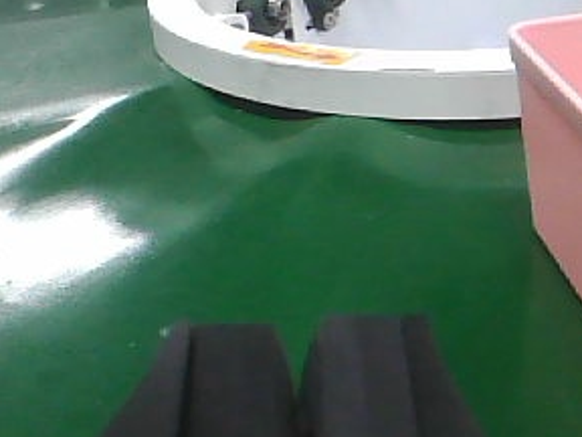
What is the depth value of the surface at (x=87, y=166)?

About 61.0 cm

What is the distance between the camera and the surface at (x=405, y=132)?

About 59.9 cm

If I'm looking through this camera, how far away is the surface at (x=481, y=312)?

About 42.7 cm

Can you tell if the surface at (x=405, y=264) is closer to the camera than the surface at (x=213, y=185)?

Yes

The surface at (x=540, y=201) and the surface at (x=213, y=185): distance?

About 19.6 cm

